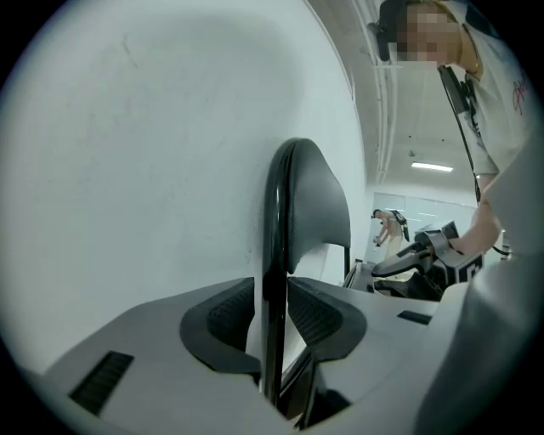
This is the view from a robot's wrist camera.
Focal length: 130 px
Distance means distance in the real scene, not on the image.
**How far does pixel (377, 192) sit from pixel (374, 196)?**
They're about 0.19 m apart.

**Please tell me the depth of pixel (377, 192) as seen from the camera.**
3.59 m or so.

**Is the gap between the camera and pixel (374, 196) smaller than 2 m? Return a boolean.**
false

